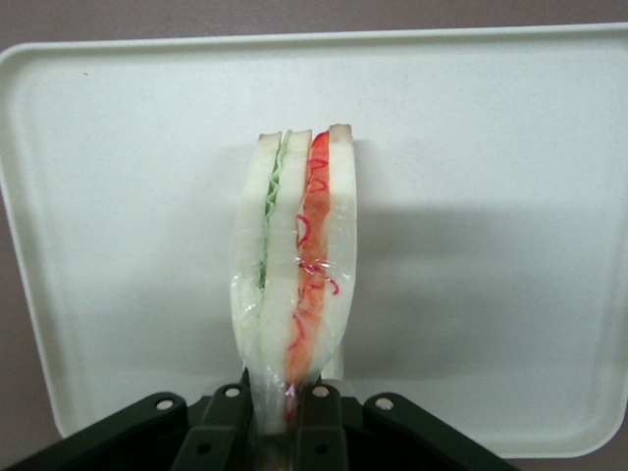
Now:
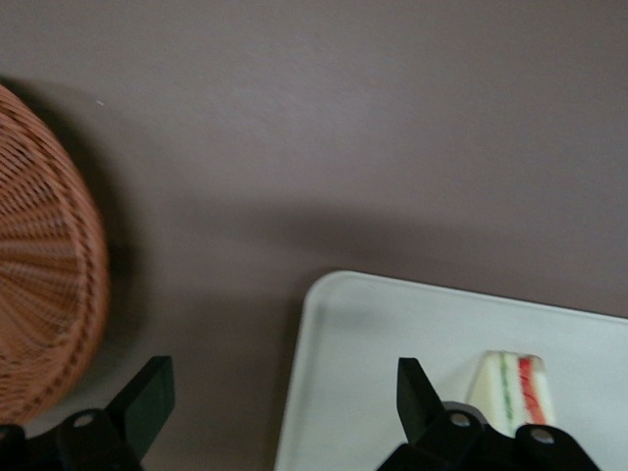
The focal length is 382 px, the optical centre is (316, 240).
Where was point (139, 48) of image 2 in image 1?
out of view
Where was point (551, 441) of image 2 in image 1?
on the gripper
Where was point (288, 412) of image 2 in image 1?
[35, 294]
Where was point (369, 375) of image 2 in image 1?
[125, 217]
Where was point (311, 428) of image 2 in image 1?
[77, 313]
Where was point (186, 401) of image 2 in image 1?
out of view
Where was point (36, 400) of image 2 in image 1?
out of view
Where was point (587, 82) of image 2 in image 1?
out of view
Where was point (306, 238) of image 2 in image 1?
out of view
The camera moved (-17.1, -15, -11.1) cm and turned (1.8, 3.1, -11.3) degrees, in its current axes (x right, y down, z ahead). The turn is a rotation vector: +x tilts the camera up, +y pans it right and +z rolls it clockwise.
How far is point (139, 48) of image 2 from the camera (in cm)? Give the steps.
In image 1: out of view, so can't triangulate
Depth ≈ 28.3 cm
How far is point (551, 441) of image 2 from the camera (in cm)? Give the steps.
In image 1: it moves with the camera, so can't triangulate
Depth ≈ 9.2 cm
